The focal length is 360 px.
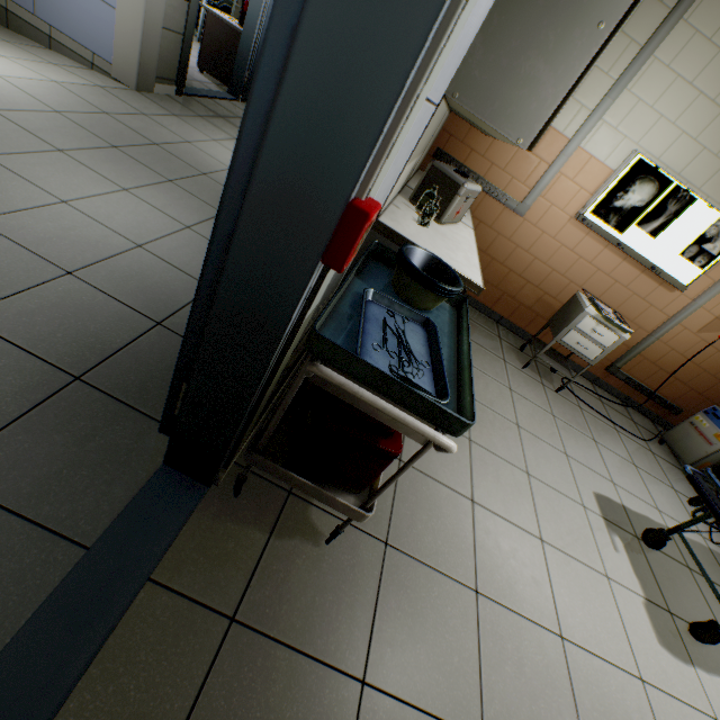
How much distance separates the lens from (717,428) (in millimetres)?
3801

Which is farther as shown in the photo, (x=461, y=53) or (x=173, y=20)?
(x=173, y=20)

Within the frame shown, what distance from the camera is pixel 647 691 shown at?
5.80 feet

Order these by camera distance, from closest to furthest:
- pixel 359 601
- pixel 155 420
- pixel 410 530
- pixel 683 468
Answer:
pixel 359 601 → pixel 155 420 → pixel 410 530 → pixel 683 468

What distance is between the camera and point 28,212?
6.56 feet

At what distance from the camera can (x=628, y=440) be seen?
3902 millimetres

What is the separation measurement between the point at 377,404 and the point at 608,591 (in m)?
2.26

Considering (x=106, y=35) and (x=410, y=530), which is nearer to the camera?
(x=410, y=530)

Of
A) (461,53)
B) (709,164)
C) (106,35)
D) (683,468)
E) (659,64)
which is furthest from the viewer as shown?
(106,35)

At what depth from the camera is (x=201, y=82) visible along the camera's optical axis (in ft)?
18.8

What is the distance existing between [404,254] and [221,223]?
0.74 meters

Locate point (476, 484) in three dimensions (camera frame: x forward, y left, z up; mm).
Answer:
(2219, -718, -766)

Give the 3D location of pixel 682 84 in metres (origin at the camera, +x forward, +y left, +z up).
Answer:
(3.05, -2.73, 2.33)

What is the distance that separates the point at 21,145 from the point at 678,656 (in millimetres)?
5099

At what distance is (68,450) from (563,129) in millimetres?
4385

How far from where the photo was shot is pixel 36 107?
9.21ft

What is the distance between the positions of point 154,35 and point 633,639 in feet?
21.5

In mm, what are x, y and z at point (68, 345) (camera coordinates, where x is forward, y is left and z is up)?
(1565, 1269, 61)

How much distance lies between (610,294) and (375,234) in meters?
3.57

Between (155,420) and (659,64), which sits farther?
(659,64)

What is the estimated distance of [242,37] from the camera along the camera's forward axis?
5.52 metres

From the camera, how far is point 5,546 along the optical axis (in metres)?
1.04

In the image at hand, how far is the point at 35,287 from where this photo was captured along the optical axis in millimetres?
1689
